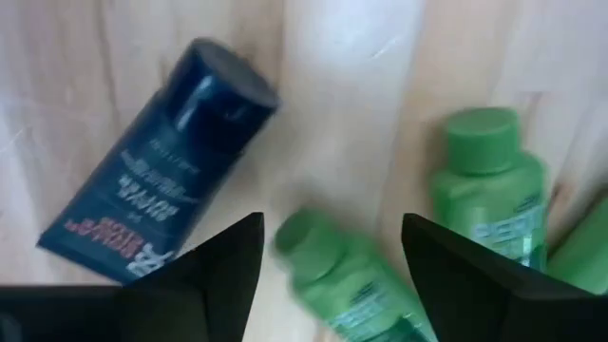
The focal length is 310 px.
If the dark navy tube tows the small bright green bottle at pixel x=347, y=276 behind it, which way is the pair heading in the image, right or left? Left.
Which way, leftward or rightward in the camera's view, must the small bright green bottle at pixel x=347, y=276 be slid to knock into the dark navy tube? Leftward.
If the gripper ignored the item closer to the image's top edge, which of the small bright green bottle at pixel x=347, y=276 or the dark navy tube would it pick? The small bright green bottle.
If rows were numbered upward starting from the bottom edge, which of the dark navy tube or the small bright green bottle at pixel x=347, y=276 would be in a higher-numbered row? The dark navy tube.
